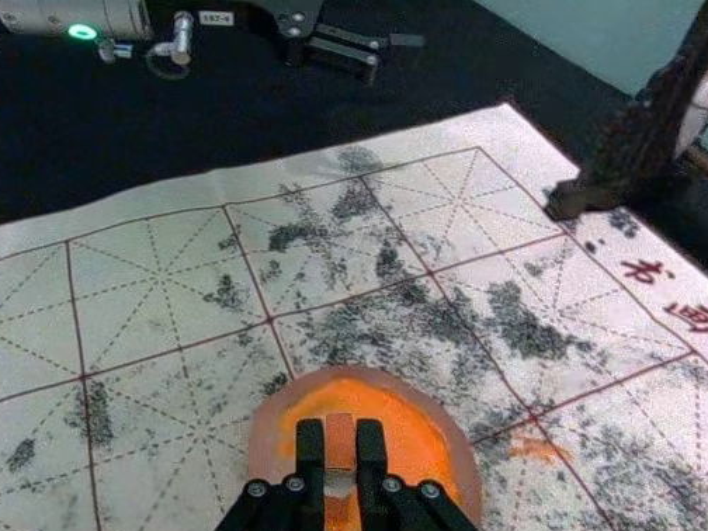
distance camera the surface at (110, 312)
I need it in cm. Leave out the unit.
29.4

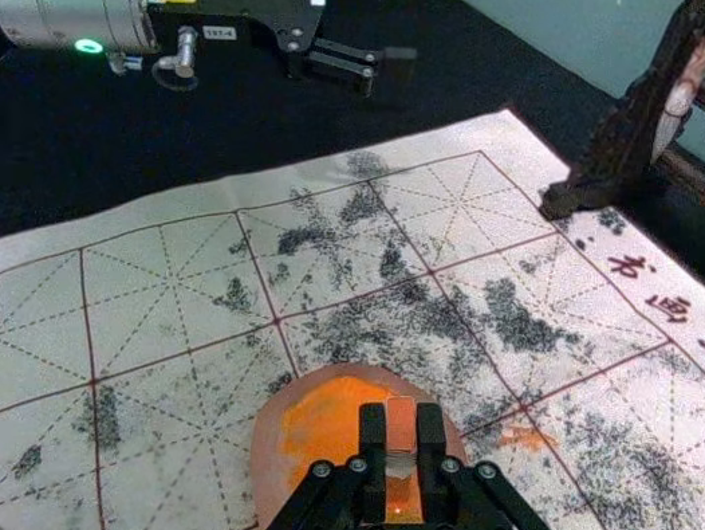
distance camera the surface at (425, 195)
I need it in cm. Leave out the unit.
37.6

